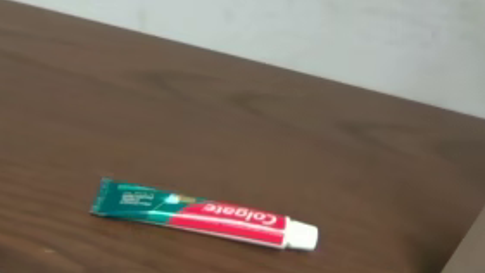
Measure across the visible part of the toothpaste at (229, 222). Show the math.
Physical span ~ 14.6 cm
Edges: (98, 195), (316, 241)
Apparent span = sqrt((316 - 98)**2 + (241 - 195)**2) = 223 px
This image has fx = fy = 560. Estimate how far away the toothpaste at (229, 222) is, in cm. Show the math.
Distance from the camera = focal length * physical span / apparent span = 560 * 14.6 / 223 = 36.7 cm
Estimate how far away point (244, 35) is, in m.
0.61
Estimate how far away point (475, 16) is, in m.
0.58
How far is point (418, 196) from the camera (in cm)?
47.2
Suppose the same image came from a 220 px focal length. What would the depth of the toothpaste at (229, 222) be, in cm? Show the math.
Distance from the camera = focal length * physical span / apparent span = 220 * 14.6 / 223 = 14.4 cm
